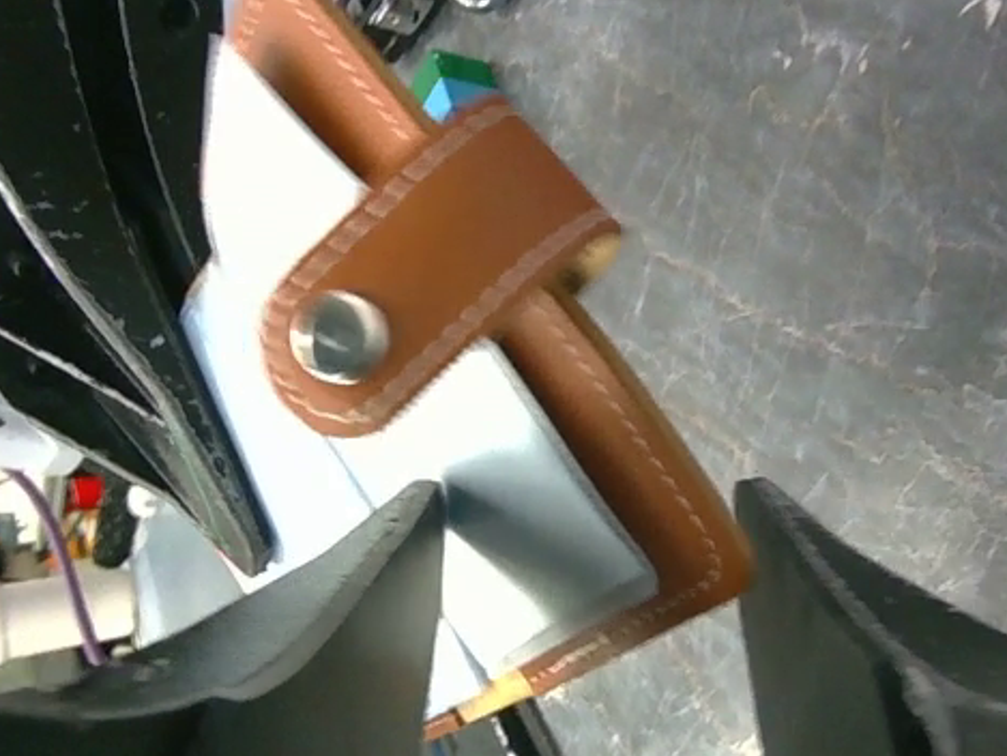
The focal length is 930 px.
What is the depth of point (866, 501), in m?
0.285
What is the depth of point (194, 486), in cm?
19.8
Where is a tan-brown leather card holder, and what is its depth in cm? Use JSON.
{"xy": [473, 237], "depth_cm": 12.9}
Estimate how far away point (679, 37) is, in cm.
35.1
